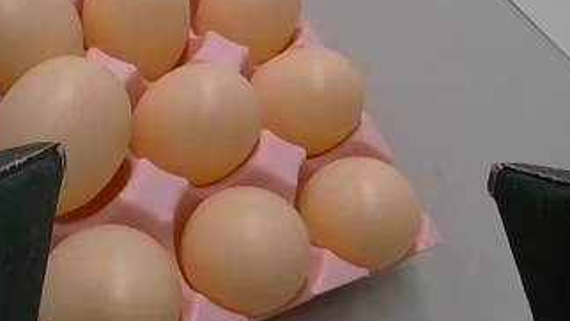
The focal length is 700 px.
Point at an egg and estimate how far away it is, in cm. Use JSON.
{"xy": [68, 101], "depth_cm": 20.2}
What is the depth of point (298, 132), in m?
0.244
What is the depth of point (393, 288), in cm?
24.9
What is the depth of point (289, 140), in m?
0.245
